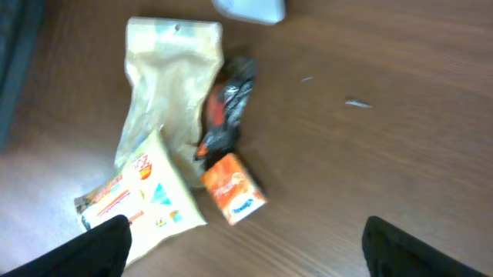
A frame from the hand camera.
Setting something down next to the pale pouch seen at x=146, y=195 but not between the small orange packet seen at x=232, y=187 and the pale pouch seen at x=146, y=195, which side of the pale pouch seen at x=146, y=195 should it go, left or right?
Left.
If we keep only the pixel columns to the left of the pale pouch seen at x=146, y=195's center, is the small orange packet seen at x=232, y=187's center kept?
No.
